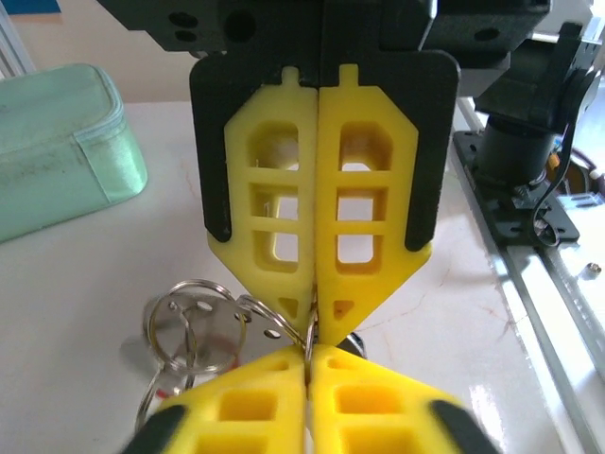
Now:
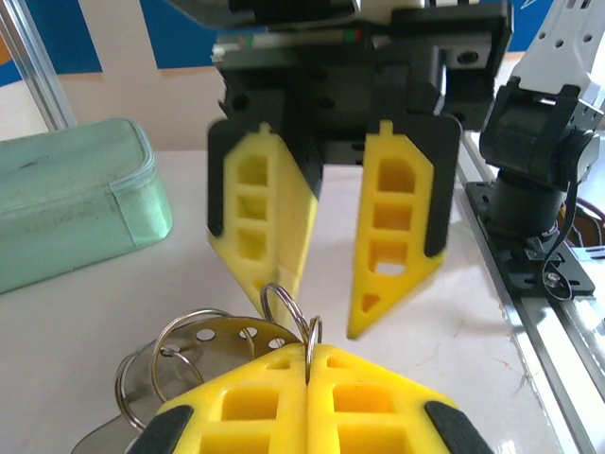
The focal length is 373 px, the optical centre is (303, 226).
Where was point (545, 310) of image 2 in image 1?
[530, 258]
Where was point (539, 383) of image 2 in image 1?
[522, 328]
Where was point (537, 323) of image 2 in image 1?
[522, 270]
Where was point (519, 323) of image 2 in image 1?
[504, 272]
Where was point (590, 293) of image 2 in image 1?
[575, 240]
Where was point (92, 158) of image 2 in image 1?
[53, 106]
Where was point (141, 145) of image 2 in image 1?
[108, 92]
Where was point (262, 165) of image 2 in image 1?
moved
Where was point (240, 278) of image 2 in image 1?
moved
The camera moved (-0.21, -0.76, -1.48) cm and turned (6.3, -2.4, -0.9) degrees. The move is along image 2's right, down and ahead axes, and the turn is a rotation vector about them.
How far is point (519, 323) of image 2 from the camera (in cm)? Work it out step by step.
In image 1: (504, 272)
Lens distortion: small
With the camera's turn undone = (504, 272) rotated by (-6.3, 2.4, 0.9) degrees = (528, 320)
Parallax in x = 528 - 519 = 9 px, too small to triangulate
Depth by eye ≈ 30.3 cm
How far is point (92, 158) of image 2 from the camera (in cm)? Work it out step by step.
In image 1: (53, 106)
Lens distortion: small
With the camera's turn undone = (53, 106) rotated by (-6.3, 2.4, 0.9) degrees = (83, 149)
Parallax in x = 83 - 92 = -9 px, too small to triangulate
Depth by eye ≈ 42.8 cm
